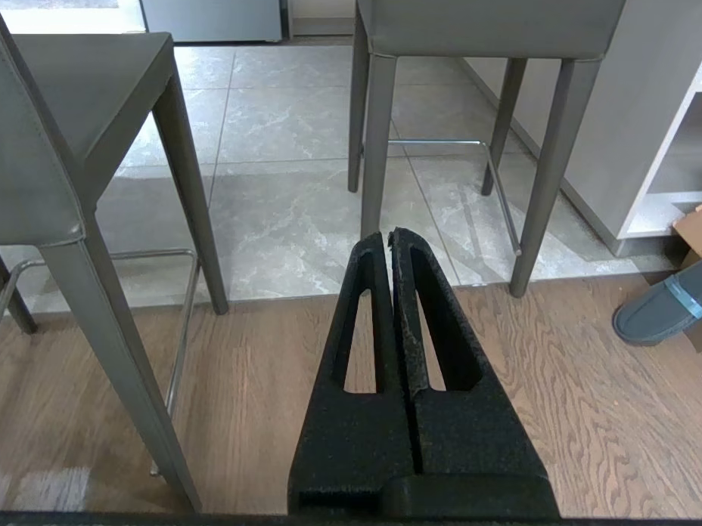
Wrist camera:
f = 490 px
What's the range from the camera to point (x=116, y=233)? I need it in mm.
1178
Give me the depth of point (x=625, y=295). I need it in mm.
1056
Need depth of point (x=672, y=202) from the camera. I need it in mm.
1115
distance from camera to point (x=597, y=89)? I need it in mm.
1082
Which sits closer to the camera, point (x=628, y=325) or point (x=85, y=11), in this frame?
point (x=628, y=325)
